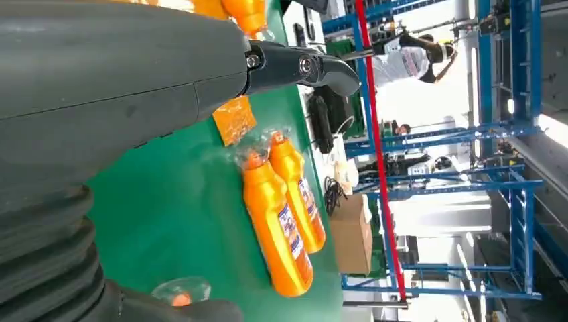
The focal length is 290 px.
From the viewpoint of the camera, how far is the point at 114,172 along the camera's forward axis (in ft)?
0.866

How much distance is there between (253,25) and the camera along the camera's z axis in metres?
0.462

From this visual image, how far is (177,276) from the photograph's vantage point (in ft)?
1.060

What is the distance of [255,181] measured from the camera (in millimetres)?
439

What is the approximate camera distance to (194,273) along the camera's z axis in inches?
13.67
